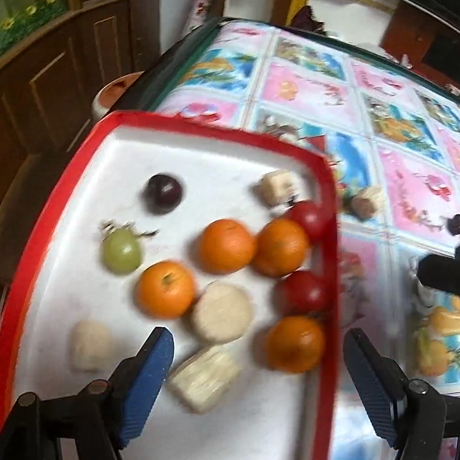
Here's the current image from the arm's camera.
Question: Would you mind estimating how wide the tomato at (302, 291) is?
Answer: 30 millimetres

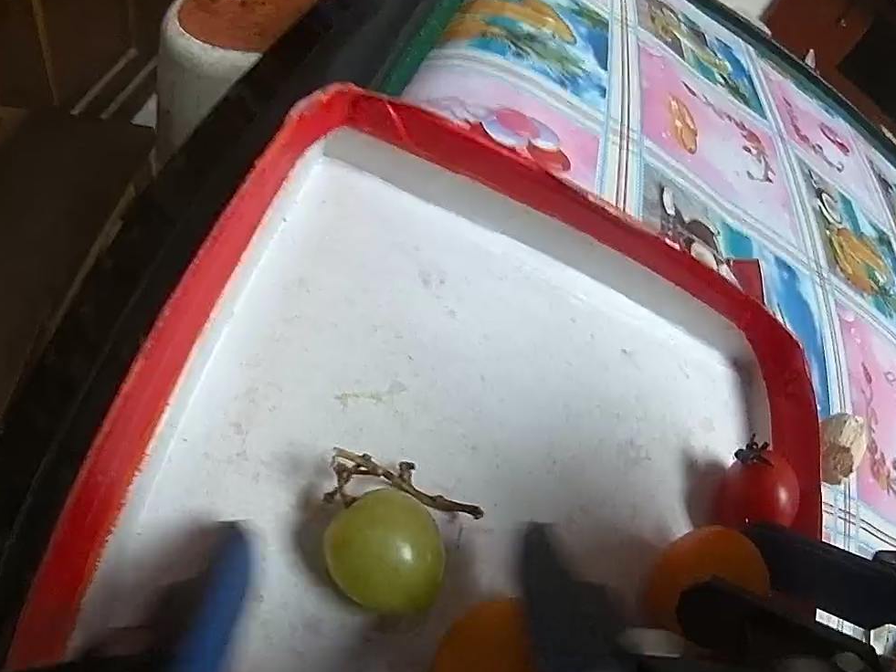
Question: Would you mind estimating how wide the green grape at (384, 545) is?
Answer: 25 millimetres

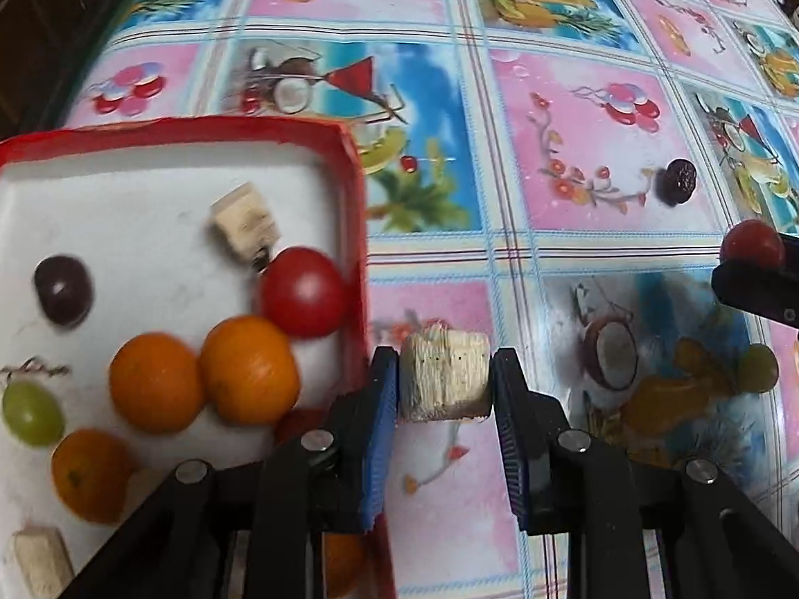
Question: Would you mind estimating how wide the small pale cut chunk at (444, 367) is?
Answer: 22 millimetres

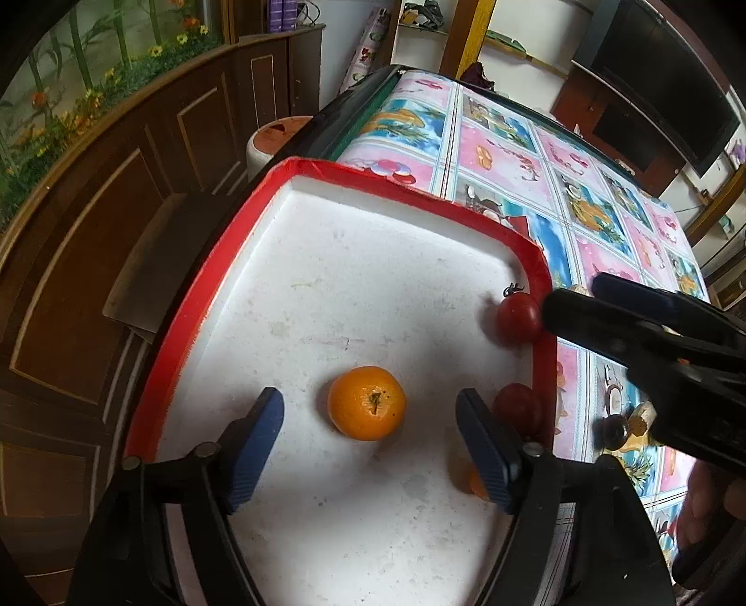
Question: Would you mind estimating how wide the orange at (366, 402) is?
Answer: 33 millimetres

